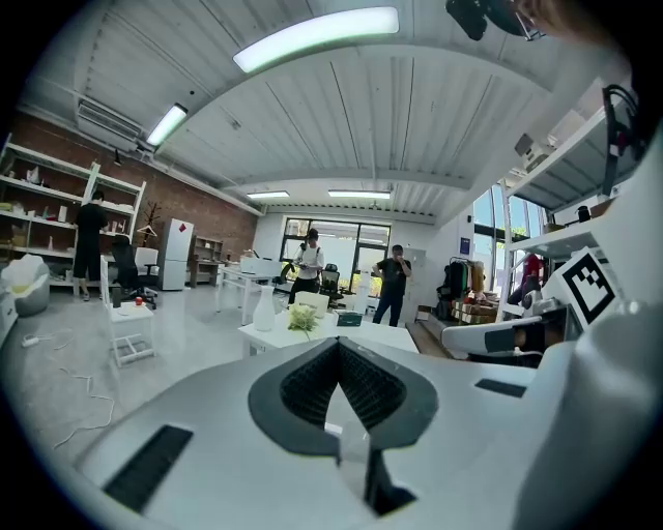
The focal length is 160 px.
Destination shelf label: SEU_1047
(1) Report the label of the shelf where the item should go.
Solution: The item should go to the shelf labelled SEU_1047.
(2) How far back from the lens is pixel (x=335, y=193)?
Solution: about 2.81 meters
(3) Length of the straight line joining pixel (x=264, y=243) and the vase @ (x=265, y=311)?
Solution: about 4.90 meters
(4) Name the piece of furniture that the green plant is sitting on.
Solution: A white table
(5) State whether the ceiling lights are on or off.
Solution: The ceiling lights are on.
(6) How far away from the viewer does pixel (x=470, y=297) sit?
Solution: about 2.98 meters
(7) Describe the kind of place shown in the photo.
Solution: An indoor workshop or studio space
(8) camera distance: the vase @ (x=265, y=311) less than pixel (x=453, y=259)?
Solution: yes
